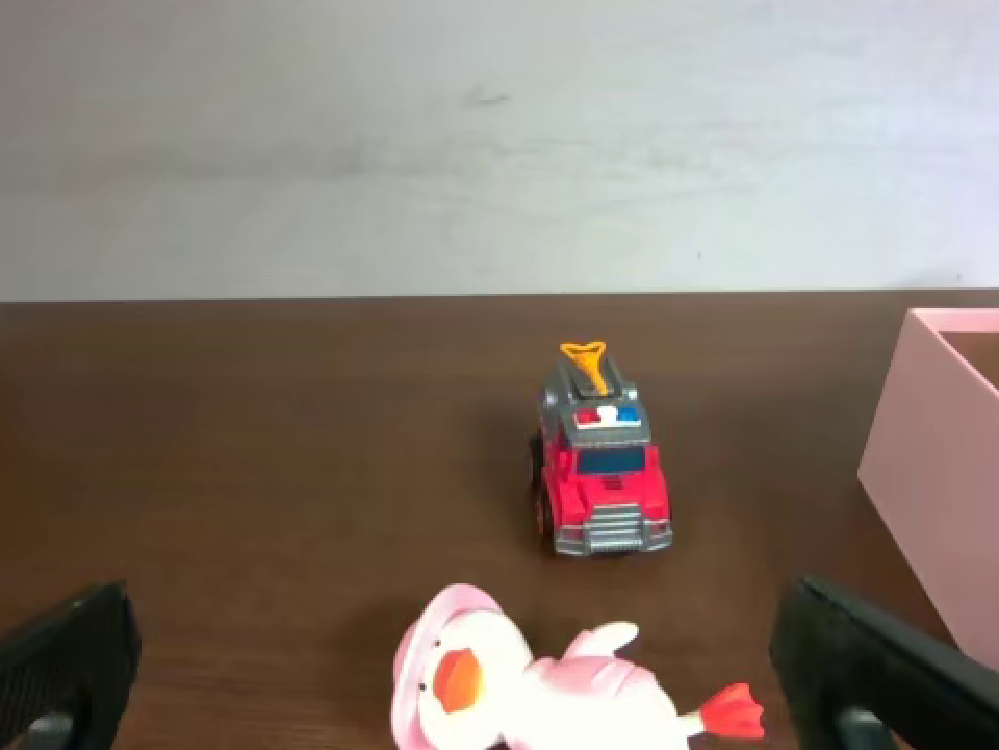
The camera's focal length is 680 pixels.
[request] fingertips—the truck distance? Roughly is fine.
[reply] 10 inches
